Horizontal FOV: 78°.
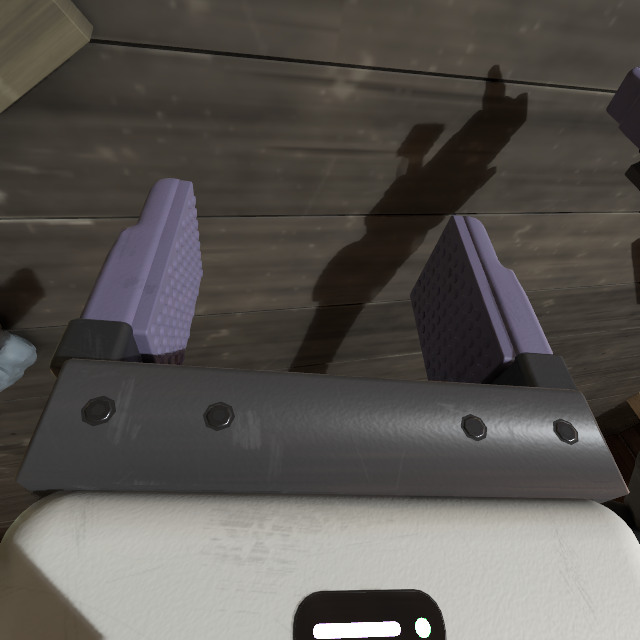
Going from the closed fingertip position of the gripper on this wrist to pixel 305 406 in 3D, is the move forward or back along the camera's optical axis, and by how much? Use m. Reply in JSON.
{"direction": "back", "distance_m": 0.064}

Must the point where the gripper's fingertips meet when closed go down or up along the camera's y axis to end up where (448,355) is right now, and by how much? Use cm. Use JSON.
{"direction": "down", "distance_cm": 3.4}

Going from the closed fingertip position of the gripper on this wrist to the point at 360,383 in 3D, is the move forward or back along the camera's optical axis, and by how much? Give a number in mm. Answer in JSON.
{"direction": "back", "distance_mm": 59}

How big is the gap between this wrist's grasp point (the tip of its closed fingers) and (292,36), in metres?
0.280

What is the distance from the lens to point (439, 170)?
0.461 m

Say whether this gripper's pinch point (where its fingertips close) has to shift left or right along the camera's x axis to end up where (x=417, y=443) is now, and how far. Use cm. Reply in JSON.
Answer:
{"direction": "right", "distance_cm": 1.7}

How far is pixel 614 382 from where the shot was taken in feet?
4.500

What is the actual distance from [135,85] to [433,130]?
28.7cm

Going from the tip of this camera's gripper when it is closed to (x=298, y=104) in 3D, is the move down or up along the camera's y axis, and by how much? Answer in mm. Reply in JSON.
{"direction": "up", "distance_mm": 174}

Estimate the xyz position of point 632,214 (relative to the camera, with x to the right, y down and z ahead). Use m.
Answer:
(0.487, -0.164, 0.614)

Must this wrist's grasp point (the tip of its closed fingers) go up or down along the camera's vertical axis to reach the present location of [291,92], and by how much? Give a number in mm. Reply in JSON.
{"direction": "up", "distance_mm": 180}

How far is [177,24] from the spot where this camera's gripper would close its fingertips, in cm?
27.9

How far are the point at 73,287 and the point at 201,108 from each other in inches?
10.88

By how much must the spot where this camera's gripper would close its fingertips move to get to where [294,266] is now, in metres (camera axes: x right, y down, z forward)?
(-0.034, -0.049, 0.407)

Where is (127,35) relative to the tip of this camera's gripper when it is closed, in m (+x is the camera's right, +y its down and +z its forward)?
(-0.143, -0.188, 0.165)

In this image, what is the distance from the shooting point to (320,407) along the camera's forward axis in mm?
66

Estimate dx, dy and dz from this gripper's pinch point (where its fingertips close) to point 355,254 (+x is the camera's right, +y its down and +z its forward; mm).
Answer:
(50, -66, 415)

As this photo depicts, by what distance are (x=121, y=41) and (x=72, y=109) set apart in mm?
71

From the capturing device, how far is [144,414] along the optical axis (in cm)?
6.0

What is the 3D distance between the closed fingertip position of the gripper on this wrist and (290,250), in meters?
0.388
